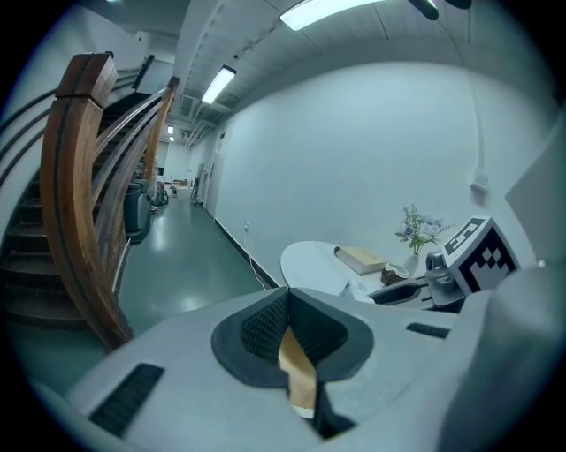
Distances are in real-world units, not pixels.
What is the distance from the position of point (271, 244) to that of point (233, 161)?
145.7cm

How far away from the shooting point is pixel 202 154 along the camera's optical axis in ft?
11.07

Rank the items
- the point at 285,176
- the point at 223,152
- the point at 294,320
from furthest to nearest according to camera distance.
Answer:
the point at 223,152
the point at 285,176
the point at 294,320

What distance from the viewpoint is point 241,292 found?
43.15 inches

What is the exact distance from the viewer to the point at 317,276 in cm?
37.1

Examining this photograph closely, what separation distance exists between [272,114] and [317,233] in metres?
1.42

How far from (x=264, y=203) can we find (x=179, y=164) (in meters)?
3.93

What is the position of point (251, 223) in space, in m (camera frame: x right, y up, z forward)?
(-0.375, 0.007, 1.480)

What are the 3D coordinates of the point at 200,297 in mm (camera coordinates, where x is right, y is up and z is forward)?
(-684, -591, 895)

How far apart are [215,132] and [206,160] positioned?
29.27 inches

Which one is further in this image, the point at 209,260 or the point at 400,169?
the point at 209,260

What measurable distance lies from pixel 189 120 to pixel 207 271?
3743mm

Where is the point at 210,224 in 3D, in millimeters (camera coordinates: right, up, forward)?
(-1352, -5, 2228)

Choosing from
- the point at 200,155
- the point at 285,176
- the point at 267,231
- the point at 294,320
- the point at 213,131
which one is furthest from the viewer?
the point at 200,155

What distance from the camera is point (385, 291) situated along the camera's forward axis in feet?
0.52

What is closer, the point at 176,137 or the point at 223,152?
the point at 223,152

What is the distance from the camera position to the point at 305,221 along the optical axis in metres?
0.98

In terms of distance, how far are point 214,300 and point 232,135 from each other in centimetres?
244.4

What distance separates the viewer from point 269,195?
4.146ft

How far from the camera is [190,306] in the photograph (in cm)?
78.0

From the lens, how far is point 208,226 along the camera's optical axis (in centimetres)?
214.9

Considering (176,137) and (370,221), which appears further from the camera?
(176,137)

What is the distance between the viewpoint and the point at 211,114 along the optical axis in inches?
92.64
